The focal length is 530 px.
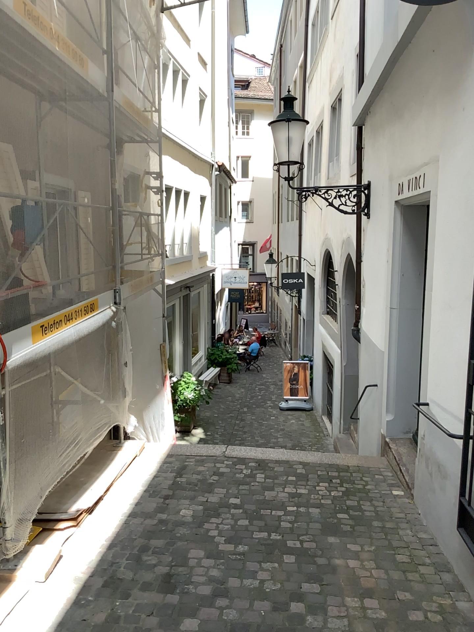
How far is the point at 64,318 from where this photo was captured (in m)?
3.94

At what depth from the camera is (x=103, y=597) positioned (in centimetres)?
277

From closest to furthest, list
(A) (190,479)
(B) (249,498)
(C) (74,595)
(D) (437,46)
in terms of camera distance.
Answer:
(C) (74,595)
(D) (437,46)
(B) (249,498)
(A) (190,479)

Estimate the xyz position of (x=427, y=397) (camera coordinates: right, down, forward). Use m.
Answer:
(1.32, 0.58, 3.69)

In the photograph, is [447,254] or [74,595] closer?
[74,595]

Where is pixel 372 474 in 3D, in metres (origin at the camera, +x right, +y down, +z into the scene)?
(1.23, 1.46, 4.81)

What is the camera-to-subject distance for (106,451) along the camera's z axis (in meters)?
4.68

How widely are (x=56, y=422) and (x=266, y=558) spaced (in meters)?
1.65

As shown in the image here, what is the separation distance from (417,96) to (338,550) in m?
3.18

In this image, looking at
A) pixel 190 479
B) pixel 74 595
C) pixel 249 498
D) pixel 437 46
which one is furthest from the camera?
pixel 190 479

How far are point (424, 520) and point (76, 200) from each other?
3482 mm

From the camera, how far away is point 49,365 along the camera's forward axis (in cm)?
355

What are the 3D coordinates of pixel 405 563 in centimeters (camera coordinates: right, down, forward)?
(101, 150, 319)

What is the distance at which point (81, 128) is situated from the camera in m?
4.13

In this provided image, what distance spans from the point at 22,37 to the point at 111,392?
9.69 ft

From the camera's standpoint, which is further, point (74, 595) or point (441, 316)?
point (441, 316)

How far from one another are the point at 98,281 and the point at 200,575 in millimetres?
2675

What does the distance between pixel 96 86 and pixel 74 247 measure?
5.03 feet

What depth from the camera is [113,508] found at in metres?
3.93

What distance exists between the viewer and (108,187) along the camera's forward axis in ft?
16.0

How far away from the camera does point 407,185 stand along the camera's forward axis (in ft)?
14.2

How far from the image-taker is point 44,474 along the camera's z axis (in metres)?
3.35

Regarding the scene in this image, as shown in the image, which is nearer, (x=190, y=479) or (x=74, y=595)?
(x=74, y=595)
